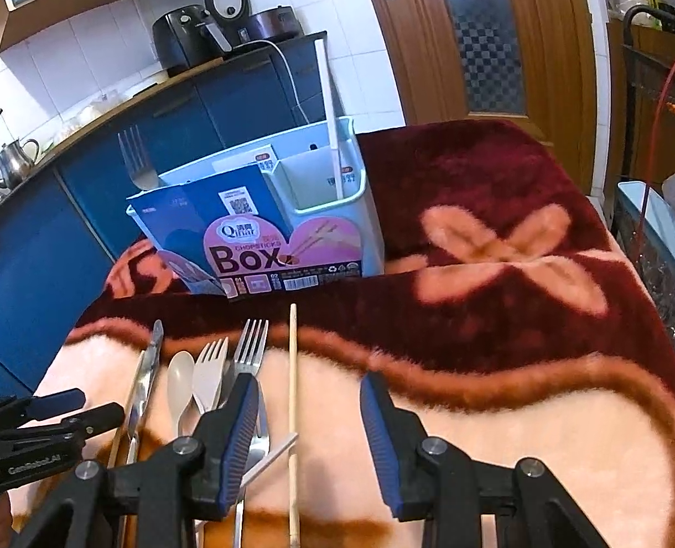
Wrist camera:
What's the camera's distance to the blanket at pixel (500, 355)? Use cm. 17.5
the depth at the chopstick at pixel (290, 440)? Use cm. 16.4
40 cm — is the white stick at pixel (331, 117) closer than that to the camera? yep
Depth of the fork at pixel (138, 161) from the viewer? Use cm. 25.3
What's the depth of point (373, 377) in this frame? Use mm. 114
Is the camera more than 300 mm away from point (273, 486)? nope
